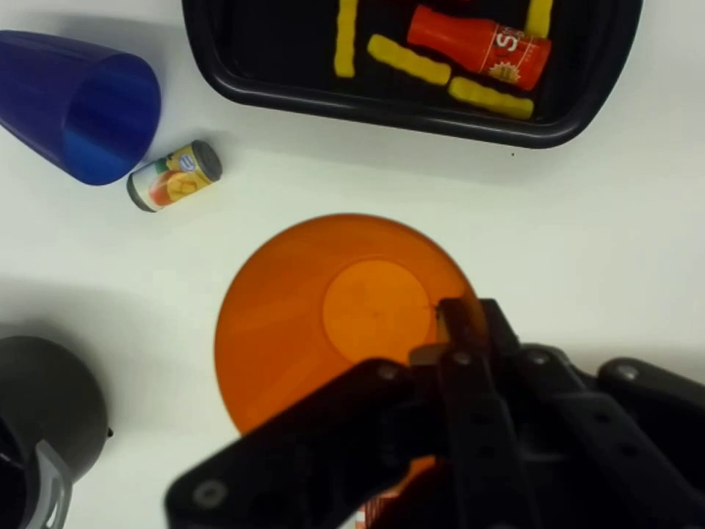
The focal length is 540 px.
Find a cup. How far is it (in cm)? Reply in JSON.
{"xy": [68, 92], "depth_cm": 27.3}
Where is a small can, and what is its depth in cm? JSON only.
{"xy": [186, 171], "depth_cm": 32.4}
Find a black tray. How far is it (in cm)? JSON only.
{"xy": [261, 39], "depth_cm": 33.0}
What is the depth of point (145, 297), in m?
0.368
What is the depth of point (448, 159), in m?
0.344
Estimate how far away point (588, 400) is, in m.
0.103
